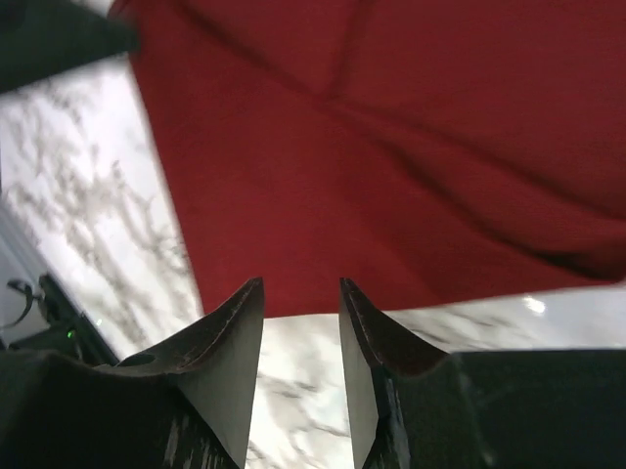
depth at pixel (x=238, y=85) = 22.1 cm
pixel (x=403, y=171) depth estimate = 17.9 cm
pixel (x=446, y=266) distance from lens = 17.8 cm
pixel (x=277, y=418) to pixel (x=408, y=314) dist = 15.0 cm
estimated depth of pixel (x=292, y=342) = 25.4 cm
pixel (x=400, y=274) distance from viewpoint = 19.3 cm
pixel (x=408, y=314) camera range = 19.8 cm
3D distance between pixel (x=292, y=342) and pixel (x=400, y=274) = 9.8 cm
